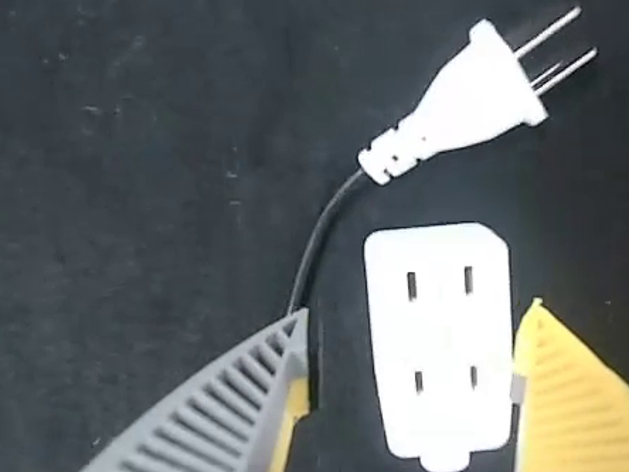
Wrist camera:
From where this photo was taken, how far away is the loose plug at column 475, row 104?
~12.8 cm.
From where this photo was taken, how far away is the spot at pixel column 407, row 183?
~14.6 cm.
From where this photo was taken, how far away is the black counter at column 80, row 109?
~14.5 cm.
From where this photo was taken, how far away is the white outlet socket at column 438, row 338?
~12.9 cm.
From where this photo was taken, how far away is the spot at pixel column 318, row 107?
~14.3 cm.
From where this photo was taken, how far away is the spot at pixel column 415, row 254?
~12.6 cm.
